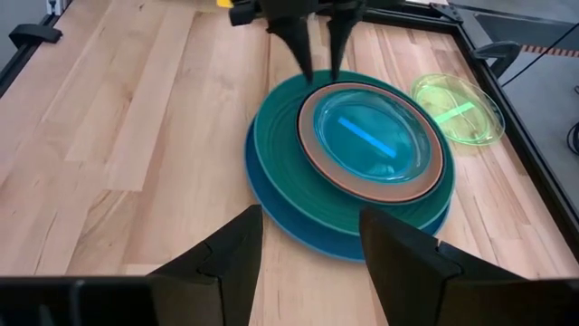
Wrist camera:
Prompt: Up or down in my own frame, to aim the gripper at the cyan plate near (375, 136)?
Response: Down.

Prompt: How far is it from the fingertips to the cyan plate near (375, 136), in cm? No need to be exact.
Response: About 30 centimetres.

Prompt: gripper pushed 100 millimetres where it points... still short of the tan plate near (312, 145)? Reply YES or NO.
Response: YES

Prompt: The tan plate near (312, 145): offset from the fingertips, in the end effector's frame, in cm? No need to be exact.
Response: Right: 2 centimetres / down: 4 centimetres / forward: 23 centimetres.

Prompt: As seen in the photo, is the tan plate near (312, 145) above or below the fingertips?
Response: Above.

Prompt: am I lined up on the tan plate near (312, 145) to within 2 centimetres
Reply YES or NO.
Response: NO

